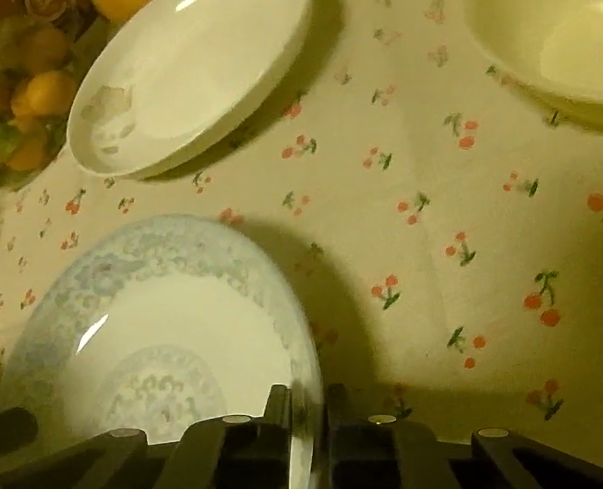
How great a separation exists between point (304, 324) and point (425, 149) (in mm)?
92

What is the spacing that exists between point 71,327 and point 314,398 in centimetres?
14.7

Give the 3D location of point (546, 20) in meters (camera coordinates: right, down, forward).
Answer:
(0.101, -0.095, 0.182)

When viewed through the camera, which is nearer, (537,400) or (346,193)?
(537,400)

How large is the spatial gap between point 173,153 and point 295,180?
57 mm

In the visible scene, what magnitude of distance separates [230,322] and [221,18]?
0.663ft

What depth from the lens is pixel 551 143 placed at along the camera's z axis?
16.8 cm

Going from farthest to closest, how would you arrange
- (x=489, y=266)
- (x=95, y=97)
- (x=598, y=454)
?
(x=95, y=97), (x=489, y=266), (x=598, y=454)

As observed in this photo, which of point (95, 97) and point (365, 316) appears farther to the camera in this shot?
point (95, 97)

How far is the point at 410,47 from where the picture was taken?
222 millimetres

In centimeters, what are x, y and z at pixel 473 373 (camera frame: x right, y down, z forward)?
(5.3, 3.9, 14.8)

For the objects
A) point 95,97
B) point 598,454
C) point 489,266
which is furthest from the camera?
point 95,97

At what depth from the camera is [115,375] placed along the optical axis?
0.680ft

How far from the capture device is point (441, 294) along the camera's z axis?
0.538 feet

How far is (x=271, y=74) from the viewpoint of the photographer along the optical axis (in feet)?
0.72

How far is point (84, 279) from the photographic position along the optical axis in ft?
0.72

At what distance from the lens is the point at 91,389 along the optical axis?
0.692 feet

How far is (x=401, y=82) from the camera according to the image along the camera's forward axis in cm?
21.4

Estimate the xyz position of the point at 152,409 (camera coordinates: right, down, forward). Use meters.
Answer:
(-0.059, 0.065, 0.190)

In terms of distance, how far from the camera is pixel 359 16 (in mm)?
247

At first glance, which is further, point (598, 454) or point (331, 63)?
point (331, 63)

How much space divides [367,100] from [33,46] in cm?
25.8

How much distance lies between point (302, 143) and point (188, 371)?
0.11 meters
